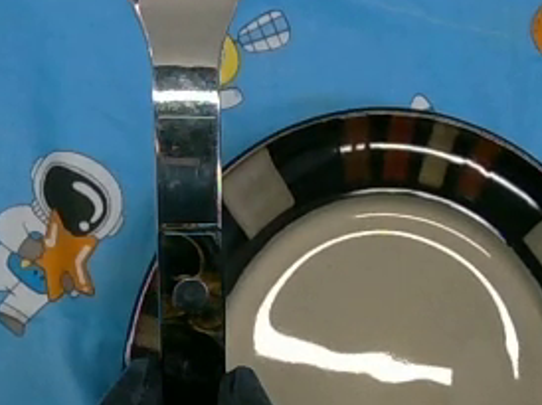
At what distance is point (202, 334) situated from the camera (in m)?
0.14

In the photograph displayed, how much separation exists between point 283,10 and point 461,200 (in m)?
0.11

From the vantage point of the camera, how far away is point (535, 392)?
33.0 centimetres

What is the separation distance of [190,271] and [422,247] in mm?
205

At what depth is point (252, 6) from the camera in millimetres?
335

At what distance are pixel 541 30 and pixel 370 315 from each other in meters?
0.16

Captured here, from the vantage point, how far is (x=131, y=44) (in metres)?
0.32

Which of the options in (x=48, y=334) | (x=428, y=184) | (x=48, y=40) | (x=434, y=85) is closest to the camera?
(x=48, y=334)

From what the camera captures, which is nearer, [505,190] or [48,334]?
[48,334]

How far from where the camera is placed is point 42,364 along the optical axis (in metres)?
0.28

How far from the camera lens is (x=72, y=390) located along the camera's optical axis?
0.28 m

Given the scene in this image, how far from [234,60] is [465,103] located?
0.11m

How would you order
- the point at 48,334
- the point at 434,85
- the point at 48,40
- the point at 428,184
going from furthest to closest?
the point at 434,85 → the point at 428,184 → the point at 48,40 → the point at 48,334

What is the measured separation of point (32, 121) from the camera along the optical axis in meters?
0.30

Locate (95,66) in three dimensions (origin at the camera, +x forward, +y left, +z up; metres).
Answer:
(0.310, 0.069, 0.053)

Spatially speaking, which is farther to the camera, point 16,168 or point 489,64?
point 489,64

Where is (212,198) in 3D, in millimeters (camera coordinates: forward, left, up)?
(136, 10, 0)

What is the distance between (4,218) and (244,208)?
90 millimetres

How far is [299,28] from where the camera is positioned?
0.34 metres

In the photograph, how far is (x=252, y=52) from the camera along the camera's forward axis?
0.33m

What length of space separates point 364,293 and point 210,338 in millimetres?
185

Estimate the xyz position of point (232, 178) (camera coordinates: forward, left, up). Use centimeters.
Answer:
(29.4, 1.5, 0.8)
